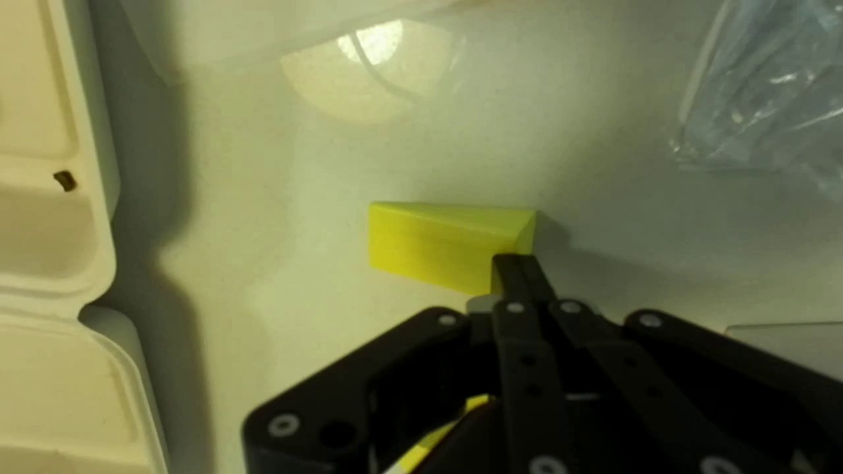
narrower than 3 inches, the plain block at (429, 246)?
Yes

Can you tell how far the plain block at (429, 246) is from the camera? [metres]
That's 0.182 metres.

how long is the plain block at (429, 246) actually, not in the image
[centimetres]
Estimated 6.0 centimetres.

